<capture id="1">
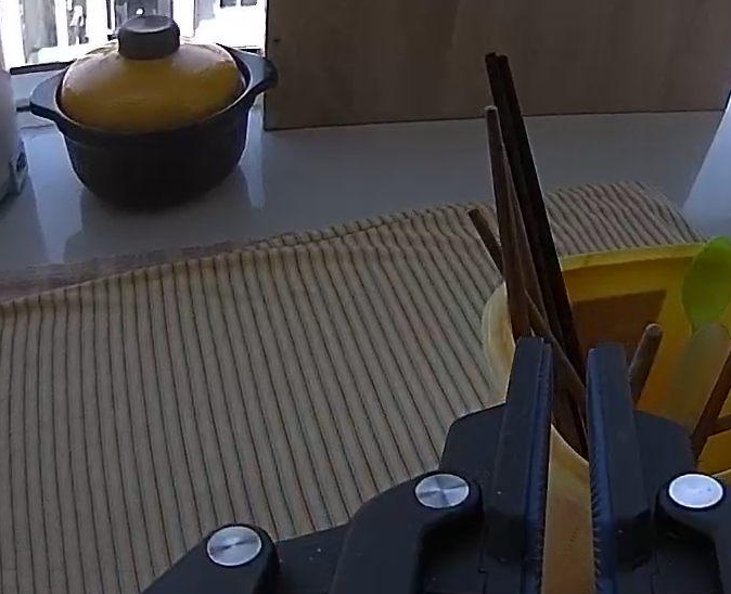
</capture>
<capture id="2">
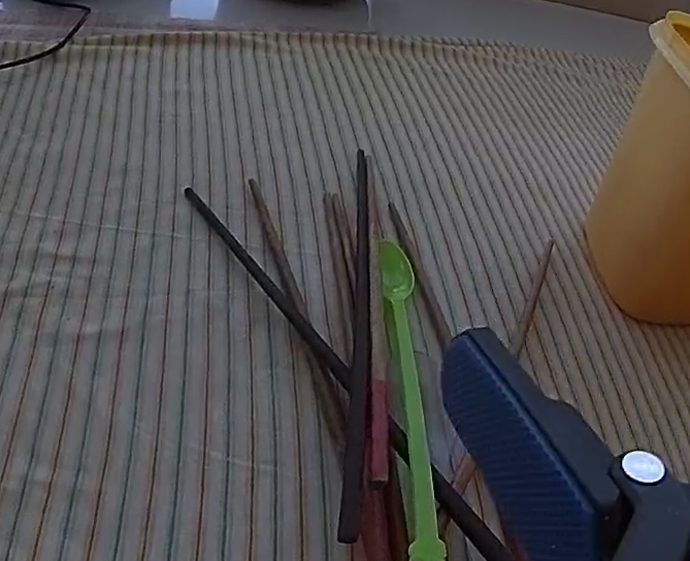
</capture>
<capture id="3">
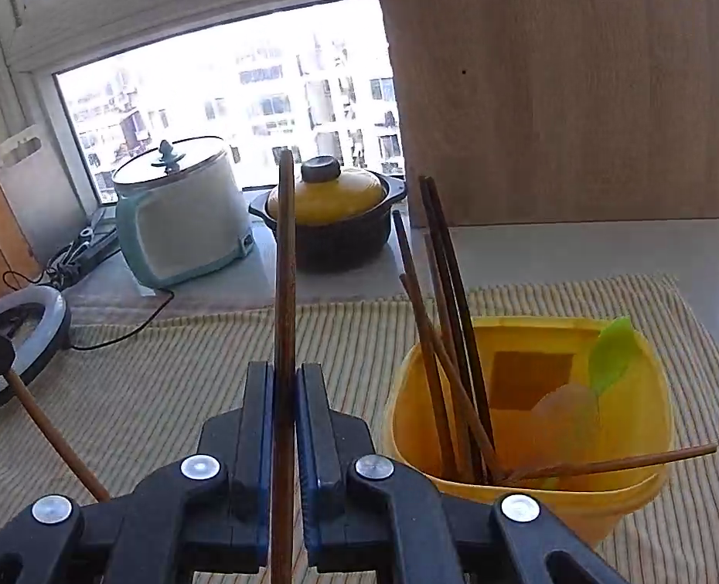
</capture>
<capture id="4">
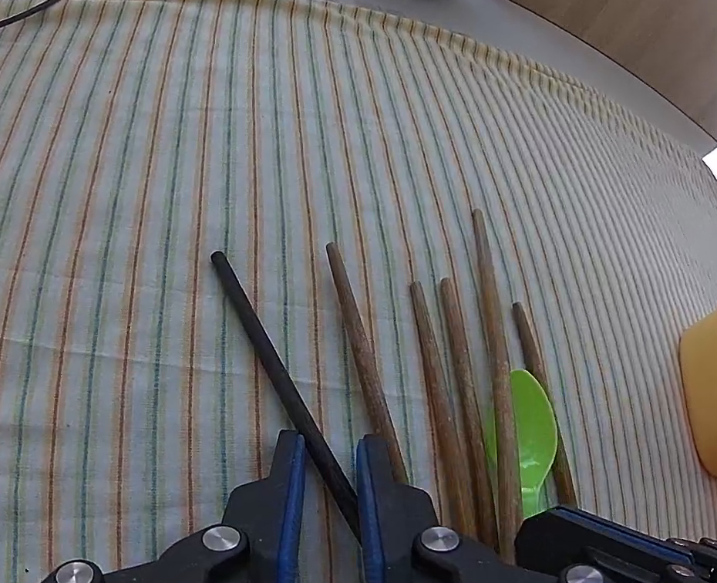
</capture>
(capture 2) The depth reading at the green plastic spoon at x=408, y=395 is 258 millimetres.
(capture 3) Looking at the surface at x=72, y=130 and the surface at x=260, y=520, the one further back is the surface at x=72, y=130.
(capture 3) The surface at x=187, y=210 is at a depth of 557 millimetres.
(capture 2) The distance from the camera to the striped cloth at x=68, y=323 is 258 millimetres.
